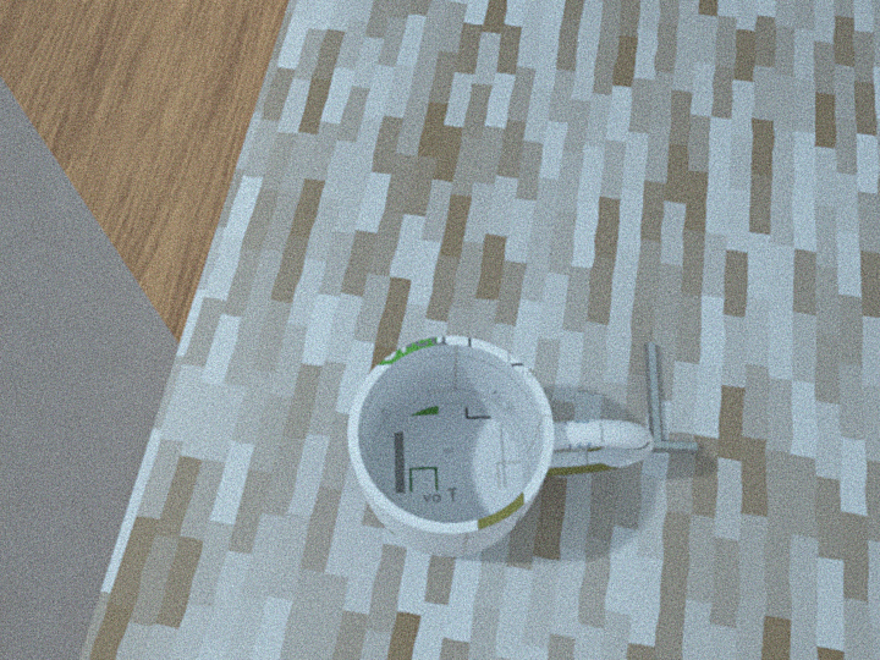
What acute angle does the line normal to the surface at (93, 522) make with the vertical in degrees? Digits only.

90

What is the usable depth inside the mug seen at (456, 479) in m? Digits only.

0.06

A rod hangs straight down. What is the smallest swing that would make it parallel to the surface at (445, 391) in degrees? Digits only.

5

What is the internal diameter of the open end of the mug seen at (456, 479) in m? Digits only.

0.07

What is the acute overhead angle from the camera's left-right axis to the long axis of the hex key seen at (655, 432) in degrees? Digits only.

88

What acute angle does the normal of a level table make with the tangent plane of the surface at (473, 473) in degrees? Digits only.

90

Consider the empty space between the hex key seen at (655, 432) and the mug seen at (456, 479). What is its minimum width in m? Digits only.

0.02

